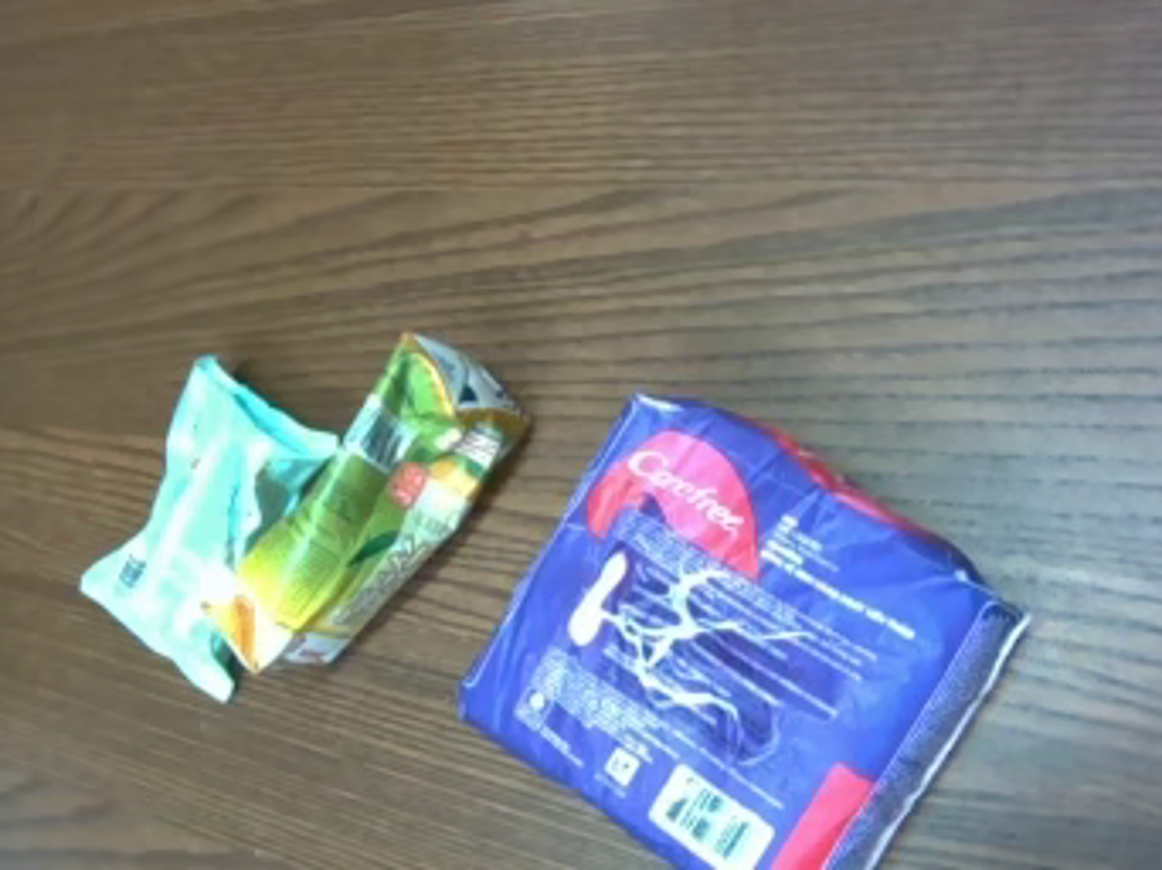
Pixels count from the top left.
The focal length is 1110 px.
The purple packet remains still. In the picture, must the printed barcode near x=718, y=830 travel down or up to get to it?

up

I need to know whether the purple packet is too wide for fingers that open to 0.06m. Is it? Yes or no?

yes

